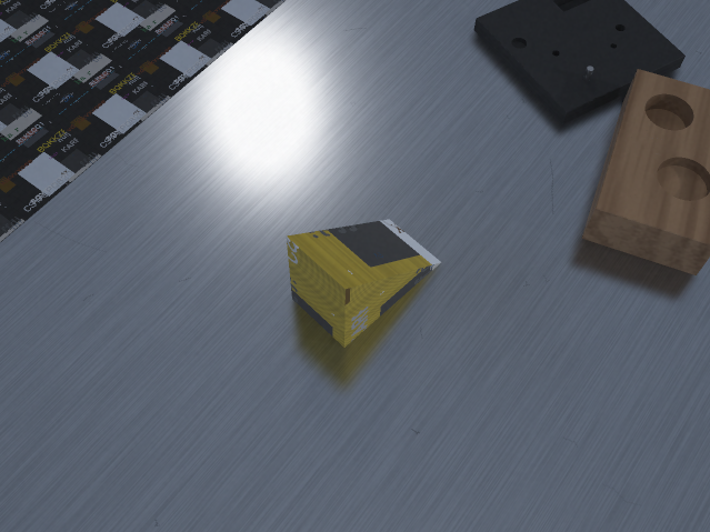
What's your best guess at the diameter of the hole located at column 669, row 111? 0.030 m
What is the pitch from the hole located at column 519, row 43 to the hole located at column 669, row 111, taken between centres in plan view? 0.114 m
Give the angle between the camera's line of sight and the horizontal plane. 59°
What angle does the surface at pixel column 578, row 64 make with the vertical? 90°
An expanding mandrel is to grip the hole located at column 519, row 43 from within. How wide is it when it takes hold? 0.011 m
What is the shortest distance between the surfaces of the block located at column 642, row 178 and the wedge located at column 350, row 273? 0.088 m
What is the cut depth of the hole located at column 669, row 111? 0.014 m
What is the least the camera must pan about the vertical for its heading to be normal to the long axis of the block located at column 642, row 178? 68°
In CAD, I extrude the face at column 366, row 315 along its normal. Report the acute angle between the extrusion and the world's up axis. 90°
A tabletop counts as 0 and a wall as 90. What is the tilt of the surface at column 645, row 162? 0°
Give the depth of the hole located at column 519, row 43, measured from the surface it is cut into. 0.004 m
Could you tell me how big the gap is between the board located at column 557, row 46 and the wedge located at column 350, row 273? 0.138 m
